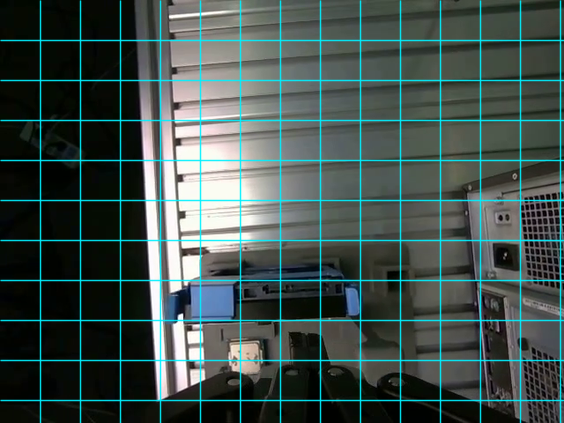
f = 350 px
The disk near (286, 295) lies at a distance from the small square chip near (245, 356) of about 17 centimeters.
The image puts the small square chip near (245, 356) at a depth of 35 centimeters.
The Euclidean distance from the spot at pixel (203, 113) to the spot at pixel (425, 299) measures 31 centimeters.
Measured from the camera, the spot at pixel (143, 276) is 120 centimeters away.
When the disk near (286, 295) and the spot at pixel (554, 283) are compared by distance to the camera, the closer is the disk near (286, 295).
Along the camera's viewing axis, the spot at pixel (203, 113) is 38 centimeters out.
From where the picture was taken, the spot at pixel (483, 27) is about 38 centimeters away.
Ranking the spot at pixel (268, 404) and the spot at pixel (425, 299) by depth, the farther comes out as the spot at pixel (425, 299).
